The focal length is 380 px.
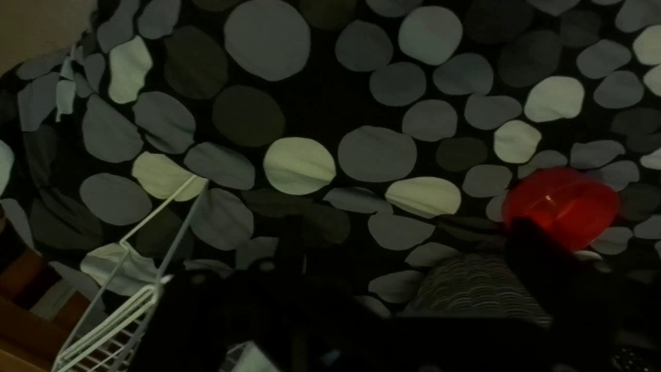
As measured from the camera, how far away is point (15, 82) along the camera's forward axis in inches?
23.41

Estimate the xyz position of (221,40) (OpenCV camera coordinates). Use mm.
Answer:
(-113, -150, 386)

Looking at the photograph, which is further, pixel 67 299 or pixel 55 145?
pixel 67 299

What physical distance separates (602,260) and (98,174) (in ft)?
2.211

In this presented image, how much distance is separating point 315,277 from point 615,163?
0.403m

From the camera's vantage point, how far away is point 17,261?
633 mm

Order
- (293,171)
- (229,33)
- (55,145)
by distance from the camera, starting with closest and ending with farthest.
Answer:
1. (229,33)
2. (293,171)
3. (55,145)

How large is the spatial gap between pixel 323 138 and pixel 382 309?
32.8 centimetres

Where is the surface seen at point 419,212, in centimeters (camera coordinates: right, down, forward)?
(10.7, 3.0, 46.9)

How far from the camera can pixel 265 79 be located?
0.396 m

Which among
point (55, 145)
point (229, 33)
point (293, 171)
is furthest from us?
point (55, 145)

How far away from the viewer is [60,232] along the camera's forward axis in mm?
579

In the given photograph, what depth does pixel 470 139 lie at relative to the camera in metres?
0.404

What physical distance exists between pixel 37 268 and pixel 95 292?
12.0cm

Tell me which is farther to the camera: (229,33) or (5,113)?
(5,113)

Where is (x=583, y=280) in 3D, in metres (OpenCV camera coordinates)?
(0.070, 0.026, 0.107)

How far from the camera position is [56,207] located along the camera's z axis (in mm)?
561

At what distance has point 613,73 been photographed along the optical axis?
0.348 metres

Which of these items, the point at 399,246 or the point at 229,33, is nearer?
the point at 229,33

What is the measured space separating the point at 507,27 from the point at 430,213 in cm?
22.1

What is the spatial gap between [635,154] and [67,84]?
2.303ft

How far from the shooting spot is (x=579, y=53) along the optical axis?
342 mm

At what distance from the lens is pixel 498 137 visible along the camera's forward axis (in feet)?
1.306
